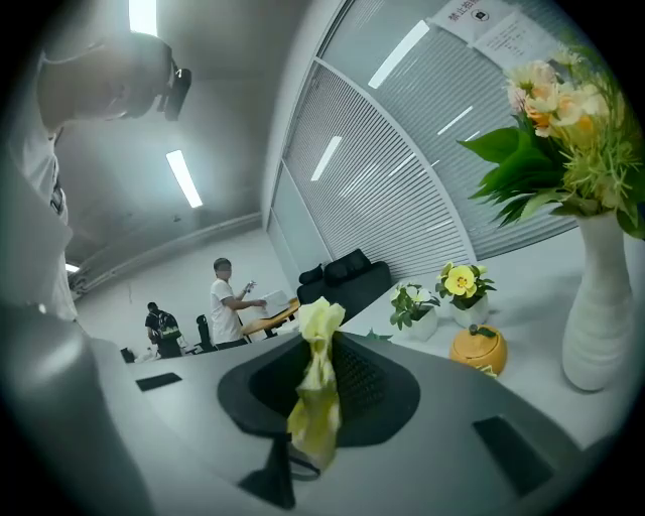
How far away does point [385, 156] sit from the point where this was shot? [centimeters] That's 68.5 cm.
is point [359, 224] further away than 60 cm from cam Yes.
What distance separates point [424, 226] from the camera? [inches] Somewhere near 26.0 in.
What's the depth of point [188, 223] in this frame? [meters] Roughly 2.603 m.
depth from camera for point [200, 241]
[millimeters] 2996 mm.
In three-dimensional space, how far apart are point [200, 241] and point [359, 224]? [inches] It's about 143.9 in.
